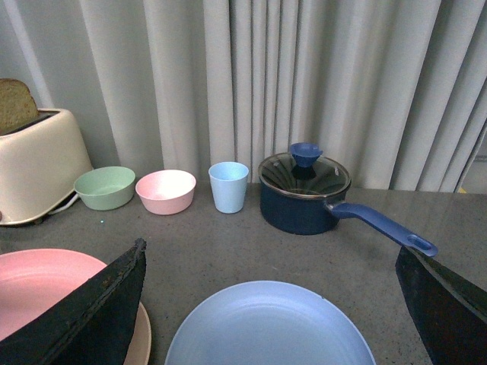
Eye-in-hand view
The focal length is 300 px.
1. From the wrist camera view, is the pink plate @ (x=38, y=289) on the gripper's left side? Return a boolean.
True
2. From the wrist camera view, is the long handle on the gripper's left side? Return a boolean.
False
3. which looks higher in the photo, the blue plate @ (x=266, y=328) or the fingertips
The fingertips
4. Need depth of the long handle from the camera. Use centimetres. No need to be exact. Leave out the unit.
41
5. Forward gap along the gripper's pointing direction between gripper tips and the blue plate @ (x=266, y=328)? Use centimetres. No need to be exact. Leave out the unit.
16
